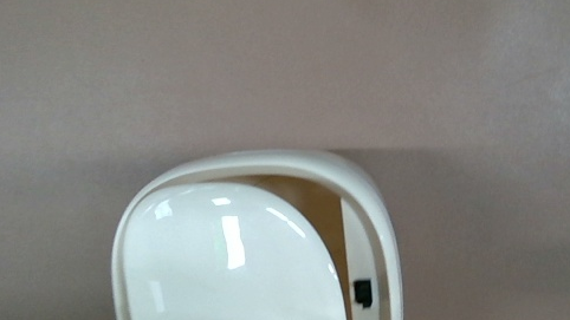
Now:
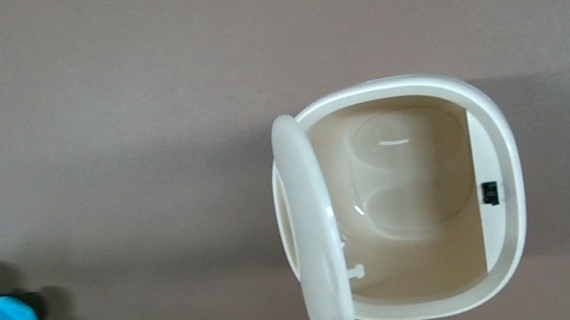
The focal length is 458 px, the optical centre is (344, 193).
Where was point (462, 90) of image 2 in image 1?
[340, 176]
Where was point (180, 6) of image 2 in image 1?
[59, 33]
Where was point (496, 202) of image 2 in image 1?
[368, 302]
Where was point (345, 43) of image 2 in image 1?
[242, 95]
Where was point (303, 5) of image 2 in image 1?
[198, 49]
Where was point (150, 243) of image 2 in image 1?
[0, 299]
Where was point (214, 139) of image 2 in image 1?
[87, 186]
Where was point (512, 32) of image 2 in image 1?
[417, 103]
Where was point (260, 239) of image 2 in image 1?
hidden
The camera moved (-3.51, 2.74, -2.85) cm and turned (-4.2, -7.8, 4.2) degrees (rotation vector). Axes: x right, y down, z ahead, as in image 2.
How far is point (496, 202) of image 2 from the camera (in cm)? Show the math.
Same point in image 1: (368, 302)
Lens distortion: small
Corrected for the turn = (368, 302) rotated by (4.2, 7.8, -4.2) degrees = (437, 264)
Disparity in y = 264 - 202 = 62 px
Pixels from centre = 264 - 193 = 71 px
Depth = (focal length * move down - pixels from centre * move ahead) / disparity = (458 * 2.74 - 71 * (-2.85)) / 62 = (1254.92 - (-202.35)) / 62 = 1457.27 / 62 = 23.5 cm
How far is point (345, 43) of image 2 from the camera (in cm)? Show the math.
Same point in image 1: (242, 95)
Lens distortion: small
Corrected for the turn = (242, 95) rotated by (4.2, 7.8, -4.2) degrees = (297, 67)
Disparity in x = 297 - 345 = -48 px
Pixels from centre = 297 - 344 = -47 px
Depth = (focal length * move right - pixels from centre * move ahead) / disparity = (458 * (-3.51) - (-47) * (-2.85)) / (-48) = (-1607.58 - 133.95) / (-48) = -1741.53 / (-48) = 36.3 cm
